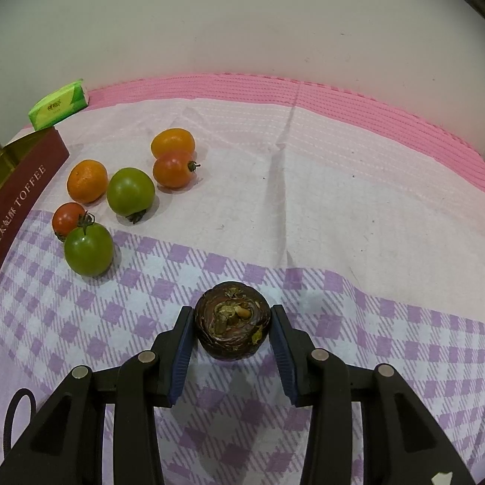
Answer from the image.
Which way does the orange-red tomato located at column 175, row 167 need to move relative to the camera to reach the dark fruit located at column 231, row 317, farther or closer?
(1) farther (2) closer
(2)
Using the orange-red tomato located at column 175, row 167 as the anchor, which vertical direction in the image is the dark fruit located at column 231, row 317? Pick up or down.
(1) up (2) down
(2)
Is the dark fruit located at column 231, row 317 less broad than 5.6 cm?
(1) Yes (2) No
(1)
